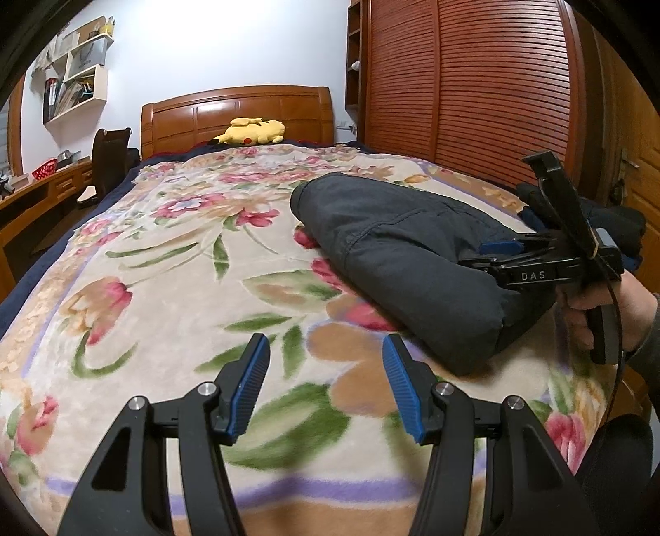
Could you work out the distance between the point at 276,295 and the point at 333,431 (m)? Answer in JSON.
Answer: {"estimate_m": 0.169}
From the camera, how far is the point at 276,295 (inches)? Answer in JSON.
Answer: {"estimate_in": 11.0}
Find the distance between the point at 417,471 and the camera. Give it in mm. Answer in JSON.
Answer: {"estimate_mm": 109}
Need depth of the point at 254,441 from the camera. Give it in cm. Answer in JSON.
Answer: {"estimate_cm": 13.4}
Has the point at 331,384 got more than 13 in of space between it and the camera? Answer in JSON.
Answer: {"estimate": false}
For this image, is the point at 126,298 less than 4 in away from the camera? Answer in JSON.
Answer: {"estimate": false}
